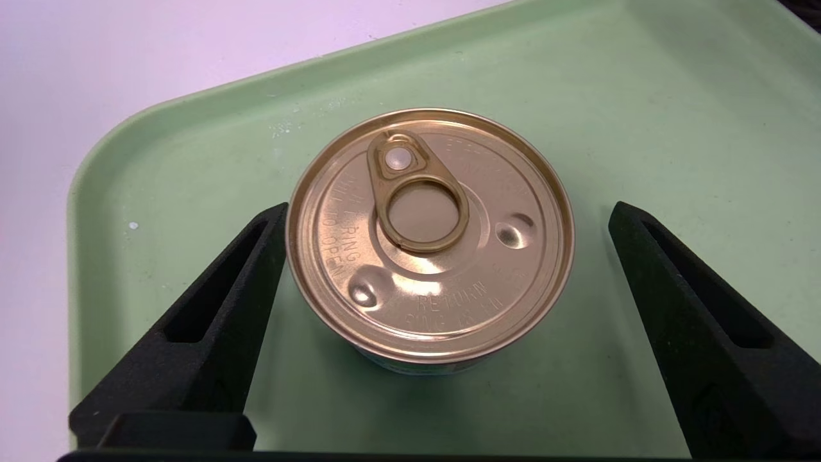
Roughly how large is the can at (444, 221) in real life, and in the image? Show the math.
Actual span ≈ 6.6 cm
Edge pixels: (335, 331), (525, 141)
Span in the image = √((525 − 335)² + (331 − 141)²) = 269 px
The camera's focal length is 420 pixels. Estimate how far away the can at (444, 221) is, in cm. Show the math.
Distance = focal length × actual span / span in the image = 420 × 6.6 / 269 = 10.3 cm
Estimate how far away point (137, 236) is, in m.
0.138
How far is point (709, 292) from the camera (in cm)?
8.4
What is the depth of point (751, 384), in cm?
6.5
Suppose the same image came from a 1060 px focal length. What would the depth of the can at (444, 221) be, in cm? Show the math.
Distance = focal length × actual span / span in the image = 1060 × 6.6 / 269 = 26.0 cm
